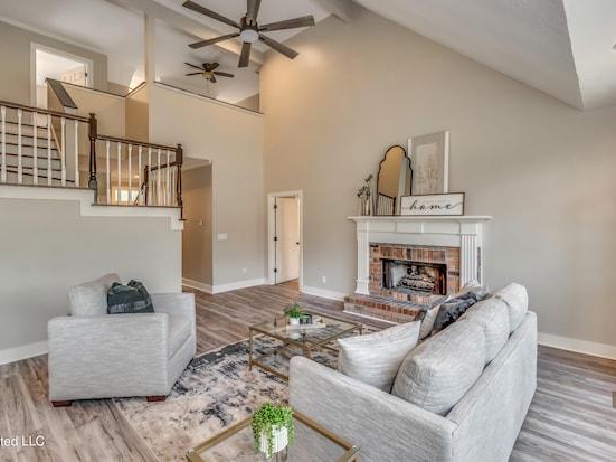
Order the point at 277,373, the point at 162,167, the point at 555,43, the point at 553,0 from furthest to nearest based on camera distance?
1. the point at 162,167
2. the point at 277,373
3. the point at 555,43
4. the point at 553,0

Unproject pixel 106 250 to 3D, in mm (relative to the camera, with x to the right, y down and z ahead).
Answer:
(-2512, 238, 4096)

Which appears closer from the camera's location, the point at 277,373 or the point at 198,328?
the point at 277,373

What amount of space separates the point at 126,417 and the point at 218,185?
4683 millimetres

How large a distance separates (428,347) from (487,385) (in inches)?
13.2

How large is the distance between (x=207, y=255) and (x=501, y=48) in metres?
5.60

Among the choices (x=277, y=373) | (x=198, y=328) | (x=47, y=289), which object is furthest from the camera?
(x=198, y=328)

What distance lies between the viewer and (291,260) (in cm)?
773

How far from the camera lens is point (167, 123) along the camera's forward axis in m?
5.66

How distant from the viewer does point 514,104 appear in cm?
402

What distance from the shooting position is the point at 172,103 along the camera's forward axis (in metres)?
5.73

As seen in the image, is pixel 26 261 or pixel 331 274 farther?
pixel 331 274

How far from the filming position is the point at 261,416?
1.36m

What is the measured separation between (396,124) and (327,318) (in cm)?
326

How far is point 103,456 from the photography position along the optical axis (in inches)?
79.2

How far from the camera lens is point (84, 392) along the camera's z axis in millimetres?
2512

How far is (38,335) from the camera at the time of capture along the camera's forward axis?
3.56 metres

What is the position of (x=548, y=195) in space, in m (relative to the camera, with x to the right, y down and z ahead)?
(2.79, -0.41, 3.82)

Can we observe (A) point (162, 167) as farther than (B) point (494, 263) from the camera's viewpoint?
Yes

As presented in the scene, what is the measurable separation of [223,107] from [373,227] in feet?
12.6

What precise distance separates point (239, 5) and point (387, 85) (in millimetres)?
2970

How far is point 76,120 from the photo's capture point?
3.91 metres

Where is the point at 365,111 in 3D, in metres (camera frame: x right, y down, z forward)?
(0.96, -2.01, 5.53)
